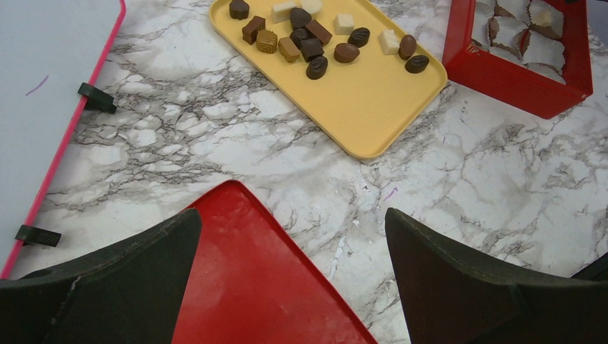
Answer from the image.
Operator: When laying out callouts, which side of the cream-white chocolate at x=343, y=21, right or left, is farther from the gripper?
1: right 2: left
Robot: 1: right
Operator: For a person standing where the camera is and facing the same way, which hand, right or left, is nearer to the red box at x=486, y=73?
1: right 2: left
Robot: 1: right
